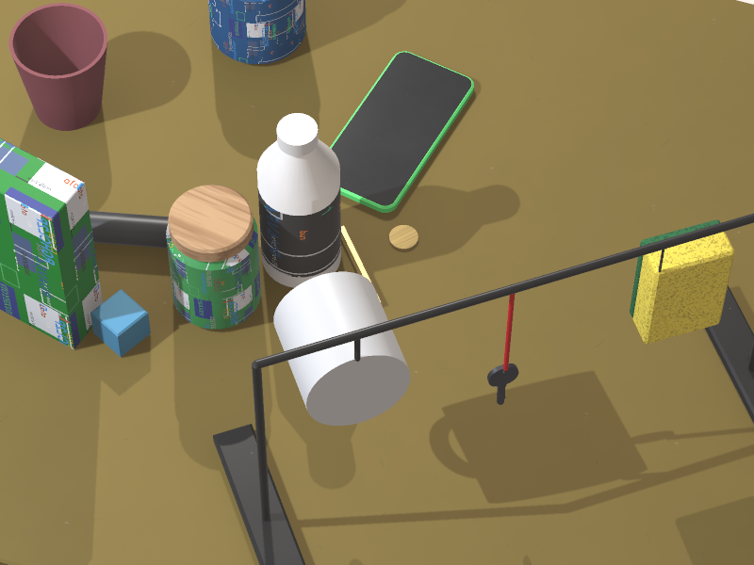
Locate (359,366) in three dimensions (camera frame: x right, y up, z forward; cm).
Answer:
(-1.2, -5.7, 169.3)

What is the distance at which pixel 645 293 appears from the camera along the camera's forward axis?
1.766 meters

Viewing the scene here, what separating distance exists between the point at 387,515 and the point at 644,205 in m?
0.346

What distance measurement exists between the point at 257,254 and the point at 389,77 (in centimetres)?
24.5

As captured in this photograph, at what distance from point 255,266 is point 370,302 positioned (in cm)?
18.2

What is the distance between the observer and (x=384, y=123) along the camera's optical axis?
202.5 cm

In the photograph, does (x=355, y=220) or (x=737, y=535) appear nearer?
(x=737, y=535)

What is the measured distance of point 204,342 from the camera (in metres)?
1.916

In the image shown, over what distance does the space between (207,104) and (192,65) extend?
0.140 feet

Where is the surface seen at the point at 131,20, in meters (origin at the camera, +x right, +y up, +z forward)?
(-0.204, 0.218, 2.096)

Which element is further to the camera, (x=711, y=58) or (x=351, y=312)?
(x=711, y=58)

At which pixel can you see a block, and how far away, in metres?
(121, 323), 1.888 metres

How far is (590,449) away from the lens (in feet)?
6.116

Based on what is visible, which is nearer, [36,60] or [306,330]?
[306,330]

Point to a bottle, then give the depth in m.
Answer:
[299, 203], 1.853 m

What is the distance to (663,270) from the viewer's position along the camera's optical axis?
1.730 m

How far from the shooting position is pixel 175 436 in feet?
6.130

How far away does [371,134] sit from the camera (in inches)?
79.50

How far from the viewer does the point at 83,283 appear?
1870 millimetres
